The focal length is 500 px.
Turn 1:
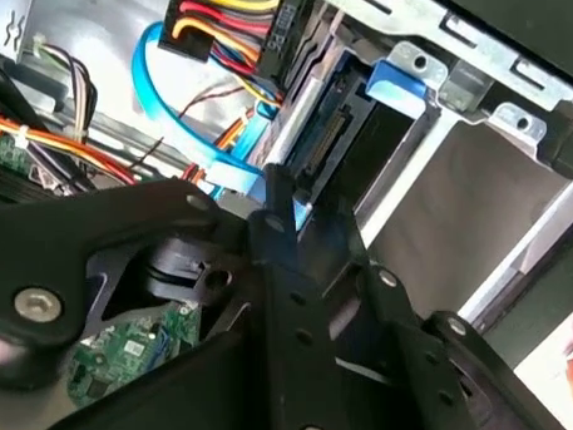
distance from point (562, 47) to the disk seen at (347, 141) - 60 mm.
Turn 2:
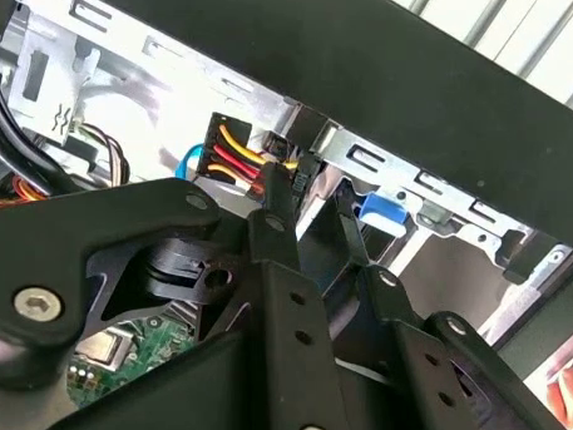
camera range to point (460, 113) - 149 mm.
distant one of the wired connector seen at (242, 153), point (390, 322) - The wired connector seen at (242, 153).
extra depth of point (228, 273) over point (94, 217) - 24 mm.
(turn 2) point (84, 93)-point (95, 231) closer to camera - Point (95, 231).
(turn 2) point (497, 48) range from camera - 315 mm.
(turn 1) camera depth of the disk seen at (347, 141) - 155 mm.
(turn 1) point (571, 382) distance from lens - 382 mm.
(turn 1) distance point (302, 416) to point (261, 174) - 91 mm.
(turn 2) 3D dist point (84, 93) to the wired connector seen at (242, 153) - 191 mm.
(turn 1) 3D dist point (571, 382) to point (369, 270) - 346 mm.
